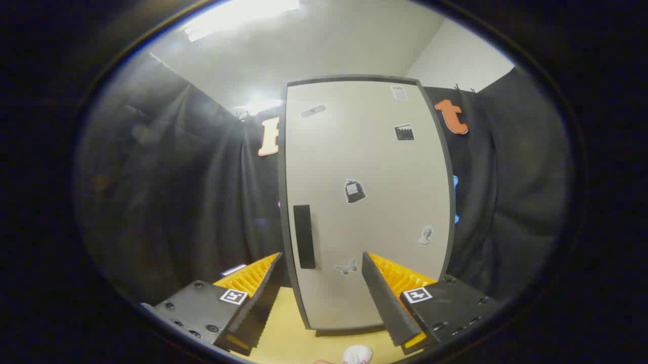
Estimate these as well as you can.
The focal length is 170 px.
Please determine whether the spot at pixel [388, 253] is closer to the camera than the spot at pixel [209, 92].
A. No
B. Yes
B.
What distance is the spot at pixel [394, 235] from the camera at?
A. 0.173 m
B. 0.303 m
B.
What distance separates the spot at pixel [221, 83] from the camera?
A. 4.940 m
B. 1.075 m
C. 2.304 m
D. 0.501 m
B.
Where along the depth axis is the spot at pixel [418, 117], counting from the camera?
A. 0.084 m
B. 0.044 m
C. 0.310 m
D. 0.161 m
C.
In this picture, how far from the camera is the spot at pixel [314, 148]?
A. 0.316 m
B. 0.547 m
A.
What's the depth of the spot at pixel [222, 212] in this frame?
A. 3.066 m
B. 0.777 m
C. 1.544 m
B.
